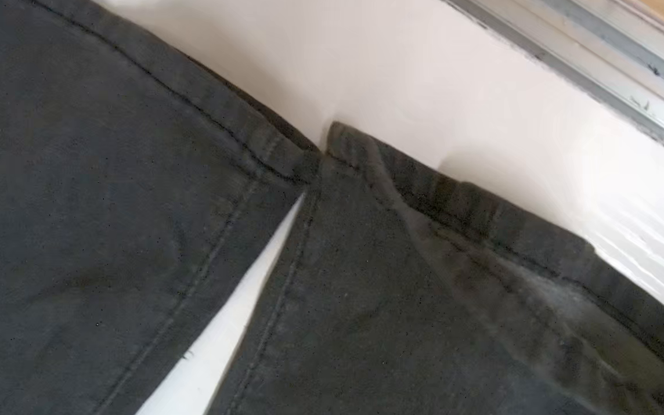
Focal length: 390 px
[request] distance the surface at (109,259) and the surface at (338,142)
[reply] 11.9 centimetres
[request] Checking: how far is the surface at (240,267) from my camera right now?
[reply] 18.5 centimetres
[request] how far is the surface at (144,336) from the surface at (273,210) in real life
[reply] 8.4 centimetres
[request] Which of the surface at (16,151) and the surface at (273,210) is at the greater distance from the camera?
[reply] The surface at (16,151)
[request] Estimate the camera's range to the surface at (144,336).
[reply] 19.3 centimetres
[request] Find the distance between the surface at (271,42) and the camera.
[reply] 18.5 centimetres
